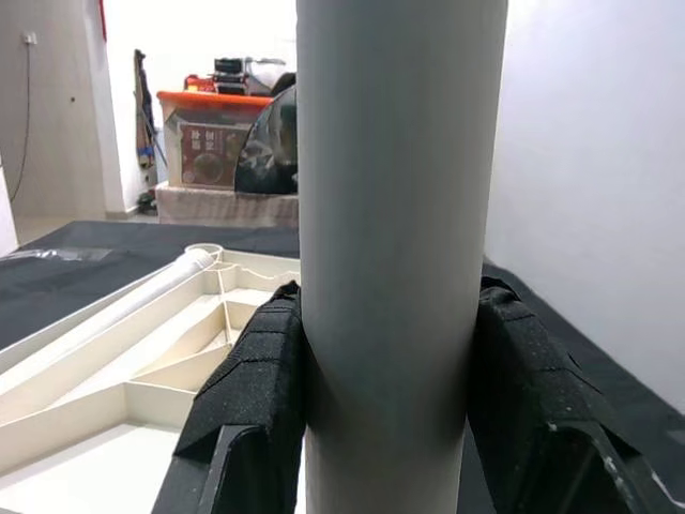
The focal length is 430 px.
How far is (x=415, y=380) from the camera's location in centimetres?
7.3

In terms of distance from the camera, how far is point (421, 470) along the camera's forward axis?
80 mm

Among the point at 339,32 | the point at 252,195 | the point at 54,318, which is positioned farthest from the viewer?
the point at 252,195

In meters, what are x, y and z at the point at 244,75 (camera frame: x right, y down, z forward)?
(-0.290, -0.523, 1.256)

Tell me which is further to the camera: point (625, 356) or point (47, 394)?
point (625, 356)

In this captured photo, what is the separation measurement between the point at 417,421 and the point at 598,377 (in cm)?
45.1

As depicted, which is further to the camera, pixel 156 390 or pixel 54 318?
pixel 54 318

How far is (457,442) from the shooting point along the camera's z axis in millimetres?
85

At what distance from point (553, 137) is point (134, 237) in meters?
0.710

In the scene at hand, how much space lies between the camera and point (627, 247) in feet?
1.621

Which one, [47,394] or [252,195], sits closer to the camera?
[47,394]

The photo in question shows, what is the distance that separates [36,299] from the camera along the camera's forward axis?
1.671 feet

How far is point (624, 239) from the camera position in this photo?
49.9 centimetres

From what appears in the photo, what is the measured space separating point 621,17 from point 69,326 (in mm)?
693

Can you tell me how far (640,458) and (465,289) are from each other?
33mm

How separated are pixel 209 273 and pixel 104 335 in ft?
0.563

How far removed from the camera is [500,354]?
0.073 m

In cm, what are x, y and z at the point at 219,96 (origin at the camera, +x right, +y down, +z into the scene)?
(-32.9, -41.8, 114.0)

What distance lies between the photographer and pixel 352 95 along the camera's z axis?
0.064 m

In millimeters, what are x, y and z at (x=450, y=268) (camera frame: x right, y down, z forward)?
(17, 2, 70)

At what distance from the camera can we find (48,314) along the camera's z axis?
476 millimetres

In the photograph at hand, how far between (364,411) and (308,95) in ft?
0.176

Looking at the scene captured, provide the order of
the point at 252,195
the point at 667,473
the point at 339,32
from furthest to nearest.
the point at 252,195
the point at 667,473
the point at 339,32
